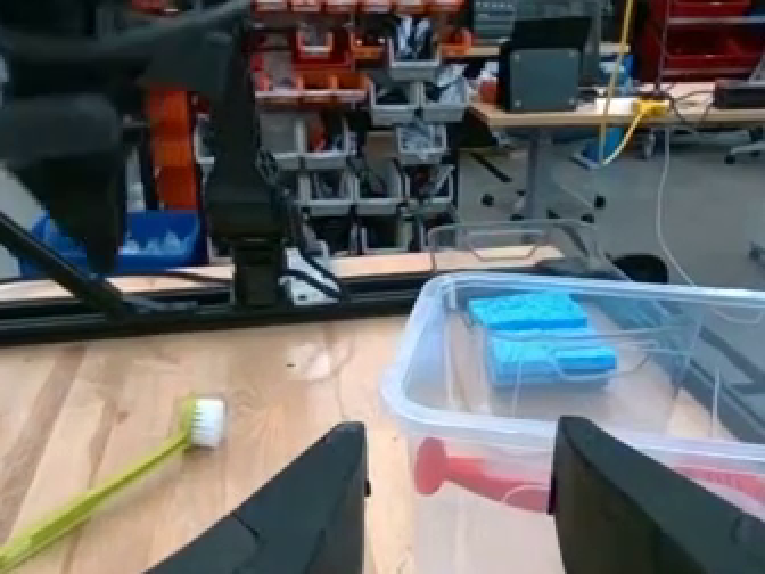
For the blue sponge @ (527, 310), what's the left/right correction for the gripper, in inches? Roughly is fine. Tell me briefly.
From here, 3 inches to the right.
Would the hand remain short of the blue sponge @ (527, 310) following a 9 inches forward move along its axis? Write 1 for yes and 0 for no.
1
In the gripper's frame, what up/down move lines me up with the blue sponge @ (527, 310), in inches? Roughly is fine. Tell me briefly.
It's 4 inches down.
